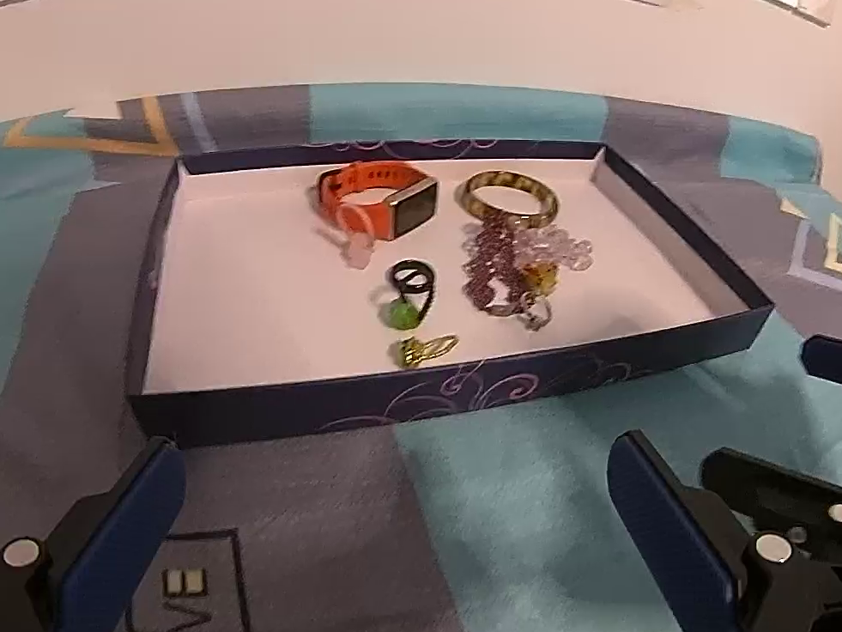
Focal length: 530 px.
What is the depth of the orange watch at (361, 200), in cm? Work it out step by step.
True span ≈ 6.5 cm
Edges: (319, 200), (436, 200)
Apparent span = 436 - 319 = 117 px
Distance from the camera = focal length × true span / apparent span = 530 × 6.5 / 117 = 29.4 cm
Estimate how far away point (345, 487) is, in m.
0.173
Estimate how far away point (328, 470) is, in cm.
17.9
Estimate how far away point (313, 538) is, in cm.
15.7
